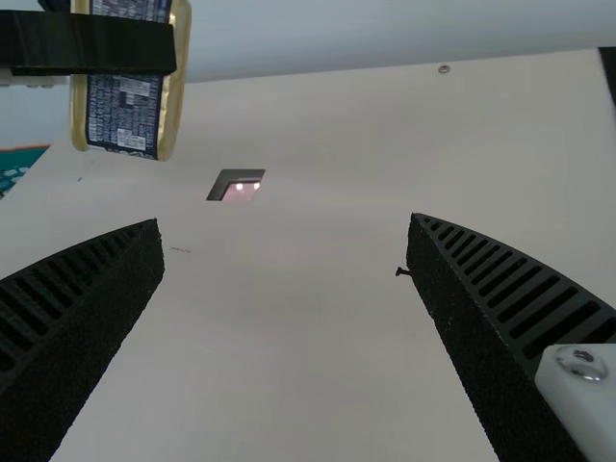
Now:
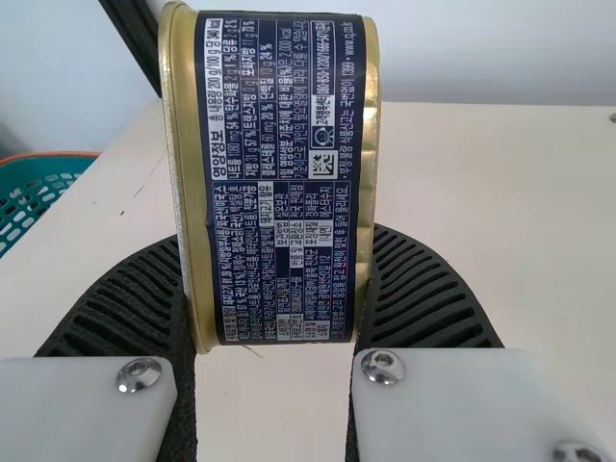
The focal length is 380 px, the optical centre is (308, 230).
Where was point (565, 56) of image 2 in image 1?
[407, 27]
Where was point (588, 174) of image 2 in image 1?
[419, 107]
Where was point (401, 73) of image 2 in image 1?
[297, 50]
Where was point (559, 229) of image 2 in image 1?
[396, 143]
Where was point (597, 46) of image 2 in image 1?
[426, 19]
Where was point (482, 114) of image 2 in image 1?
[355, 75]
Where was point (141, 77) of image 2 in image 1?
hidden
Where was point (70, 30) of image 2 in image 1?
hidden
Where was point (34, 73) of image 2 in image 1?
out of view
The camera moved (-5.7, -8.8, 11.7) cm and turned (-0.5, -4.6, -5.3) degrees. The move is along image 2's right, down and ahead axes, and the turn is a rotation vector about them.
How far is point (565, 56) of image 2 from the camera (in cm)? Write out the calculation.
Same point in image 1: (407, 27)
Lens distortion: small
With the camera's turn undone = (407, 27) rotated by (0.5, 4.6, 5.3) degrees = (460, 29)
Shift in x = 460 - 565 = -105 px
Pixels from centre = 460 - 308 = 152 px
Depth = (focal length × move right - pixels from centre × move ahead) / shift = (380 × (-5.7) - 152 × 11.7) / (-105) = (-2166 - 1778.4) / (-105) = -3944.4 / (-105) = 37.6 cm
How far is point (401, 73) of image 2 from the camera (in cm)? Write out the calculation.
Same point in image 1: (297, 50)
Lens distortion: small
With the camera's turn undone = (297, 50) rotated by (0.5, 4.6, 5.3) degrees = (344, 47)
Shift in x = 344 - 401 = -57 px
Pixels from centre = 344 - 308 = 36 px
Depth = (focal length × move right - pixels from centre × move ahead) / shift = (380 × (-5.7) - 36 × 11.7) / (-57) = (-2166 - 421.2) / (-57) = -2587.2 / (-57) = 45.4 cm
